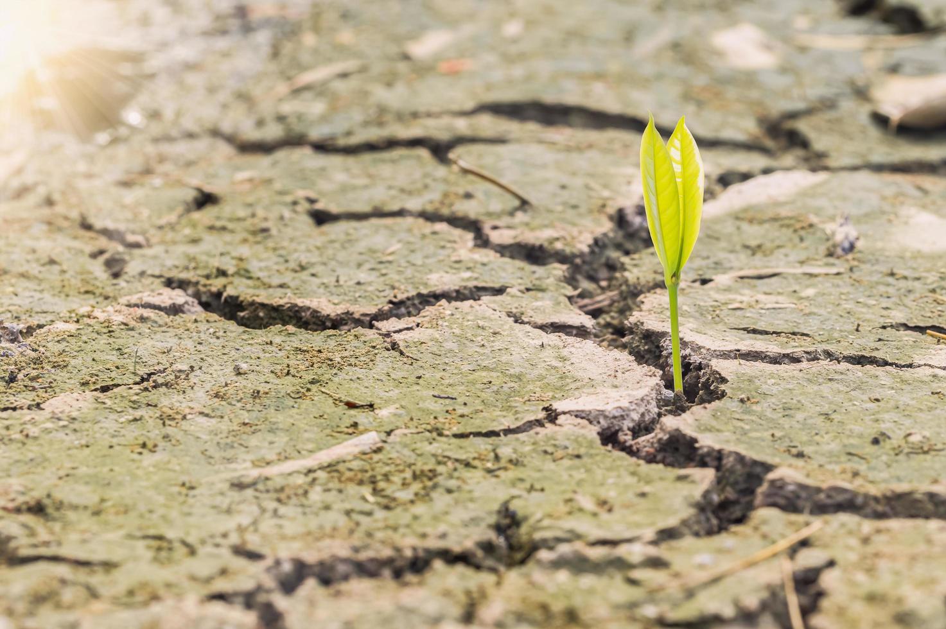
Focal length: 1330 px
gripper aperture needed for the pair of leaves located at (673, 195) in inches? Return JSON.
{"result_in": 0.6}
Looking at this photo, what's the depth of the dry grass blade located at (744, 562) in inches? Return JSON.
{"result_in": 12.0}
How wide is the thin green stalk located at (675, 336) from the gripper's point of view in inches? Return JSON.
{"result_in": 0.1}
